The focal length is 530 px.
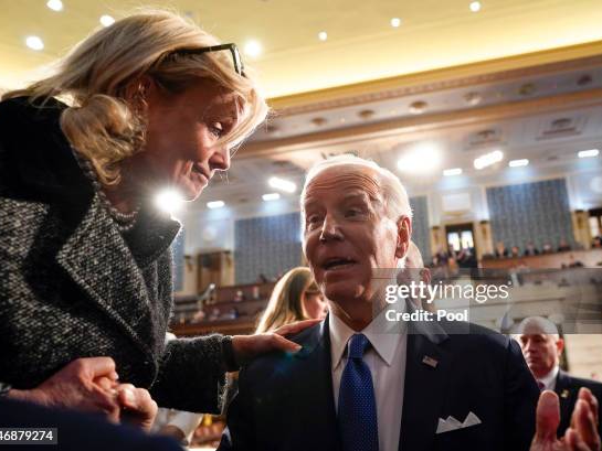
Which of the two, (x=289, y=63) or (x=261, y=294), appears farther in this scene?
(x=261, y=294)

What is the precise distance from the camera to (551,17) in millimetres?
7627

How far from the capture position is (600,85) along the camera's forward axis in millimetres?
8644

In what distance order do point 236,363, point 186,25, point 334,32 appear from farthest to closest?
point 334,32 → point 236,363 → point 186,25

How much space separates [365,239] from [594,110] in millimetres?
9779

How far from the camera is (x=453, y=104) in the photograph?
9058mm

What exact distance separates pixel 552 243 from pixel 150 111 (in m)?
14.3

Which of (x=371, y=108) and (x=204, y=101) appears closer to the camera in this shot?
(x=204, y=101)

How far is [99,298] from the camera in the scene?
3.02 feet

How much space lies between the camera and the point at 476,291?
37.9 inches

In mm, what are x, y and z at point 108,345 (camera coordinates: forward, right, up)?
(940, -341, -214)

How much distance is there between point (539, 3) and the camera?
7.42 metres

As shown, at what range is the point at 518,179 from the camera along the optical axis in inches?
545

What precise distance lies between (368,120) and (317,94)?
53.1 inches

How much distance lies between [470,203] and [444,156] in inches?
118

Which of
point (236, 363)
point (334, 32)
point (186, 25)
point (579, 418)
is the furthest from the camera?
point (334, 32)

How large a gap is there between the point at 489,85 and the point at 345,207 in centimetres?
781

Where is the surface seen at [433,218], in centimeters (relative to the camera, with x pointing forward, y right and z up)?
(1423, 361, 18)

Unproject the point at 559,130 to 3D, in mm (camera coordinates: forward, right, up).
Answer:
(10483, 5207, 1913)

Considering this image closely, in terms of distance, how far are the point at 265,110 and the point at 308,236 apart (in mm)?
358

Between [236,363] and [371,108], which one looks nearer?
[236,363]

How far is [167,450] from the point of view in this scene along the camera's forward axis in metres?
0.31

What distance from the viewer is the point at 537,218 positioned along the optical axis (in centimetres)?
1382
